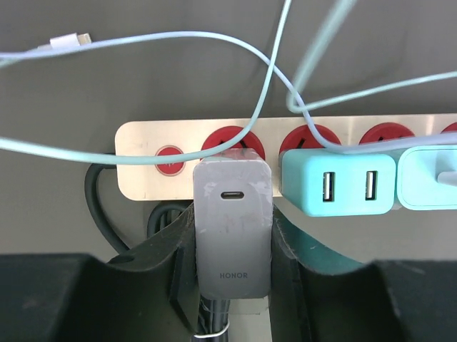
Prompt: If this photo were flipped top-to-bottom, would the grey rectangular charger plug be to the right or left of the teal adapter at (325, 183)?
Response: Left

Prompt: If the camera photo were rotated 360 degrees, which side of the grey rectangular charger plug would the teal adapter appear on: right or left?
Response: Right

